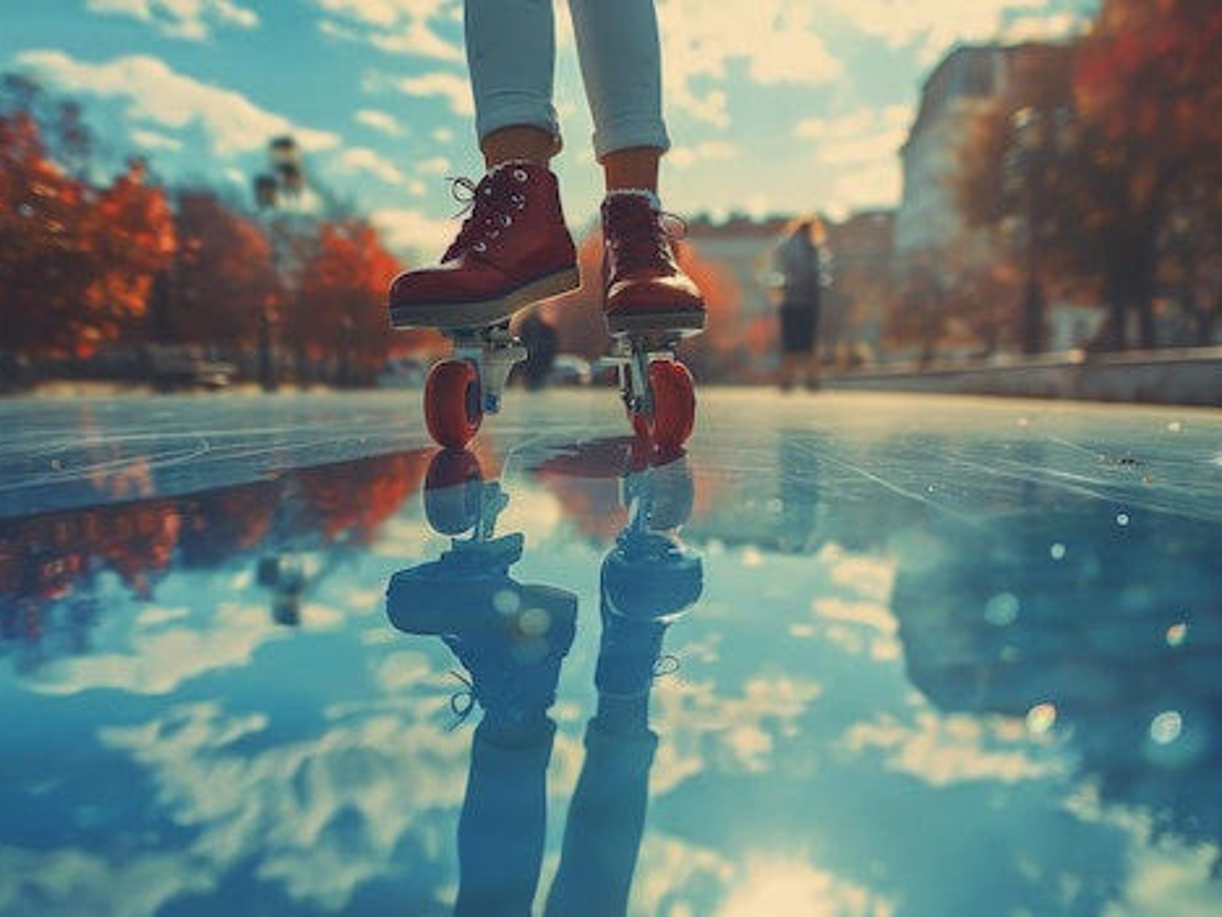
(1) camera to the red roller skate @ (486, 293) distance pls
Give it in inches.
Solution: 38.7 inches.
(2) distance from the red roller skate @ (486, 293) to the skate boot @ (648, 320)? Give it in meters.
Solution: 0.159 meters.
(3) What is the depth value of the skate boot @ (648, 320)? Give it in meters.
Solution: 0.975 meters.
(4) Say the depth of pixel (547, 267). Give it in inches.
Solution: 40.1 inches.
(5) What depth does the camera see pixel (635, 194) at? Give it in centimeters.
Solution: 105.1 centimeters.
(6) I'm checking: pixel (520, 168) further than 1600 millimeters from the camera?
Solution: No.
